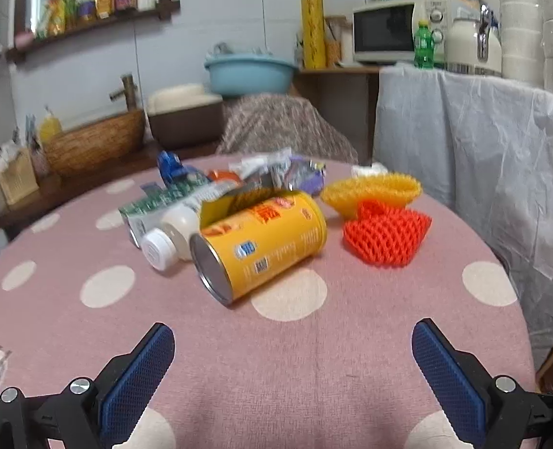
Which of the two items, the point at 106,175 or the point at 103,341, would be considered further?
the point at 106,175

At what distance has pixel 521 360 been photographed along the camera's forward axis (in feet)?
0.504

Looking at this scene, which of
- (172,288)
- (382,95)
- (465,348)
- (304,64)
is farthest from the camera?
(304,64)

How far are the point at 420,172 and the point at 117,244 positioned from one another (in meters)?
0.760

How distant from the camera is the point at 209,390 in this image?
6.97 inches

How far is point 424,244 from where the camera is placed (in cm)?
30.9

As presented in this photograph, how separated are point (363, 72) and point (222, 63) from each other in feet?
1.587

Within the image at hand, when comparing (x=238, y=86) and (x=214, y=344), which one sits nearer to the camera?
(x=214, y=344)

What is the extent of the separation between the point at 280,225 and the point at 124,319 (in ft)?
0.557

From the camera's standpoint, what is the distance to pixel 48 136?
2.891 feet

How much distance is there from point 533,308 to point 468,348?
520mm

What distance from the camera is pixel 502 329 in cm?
18.5

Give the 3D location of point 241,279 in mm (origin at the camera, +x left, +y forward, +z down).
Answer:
(28, 228, 43)

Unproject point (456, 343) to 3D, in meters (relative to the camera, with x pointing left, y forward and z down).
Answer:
(-0.139, 0.186, 0.092)

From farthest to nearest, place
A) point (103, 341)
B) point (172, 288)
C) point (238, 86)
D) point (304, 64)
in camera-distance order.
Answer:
point (304, 64)
point (238, 86)
point (172, 288)
point (103, 341)

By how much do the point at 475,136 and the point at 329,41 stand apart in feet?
2.786

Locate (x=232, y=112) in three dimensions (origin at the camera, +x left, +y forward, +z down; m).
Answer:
(0.147, 0.911, -0.364)

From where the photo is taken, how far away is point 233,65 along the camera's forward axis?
892 millimetres

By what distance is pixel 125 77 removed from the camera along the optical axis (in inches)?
37.25

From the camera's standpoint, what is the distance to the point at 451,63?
0.600 metres

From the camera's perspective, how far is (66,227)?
434 mm

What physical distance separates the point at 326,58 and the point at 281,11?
0.360 metres

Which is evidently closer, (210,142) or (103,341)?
(103,341)
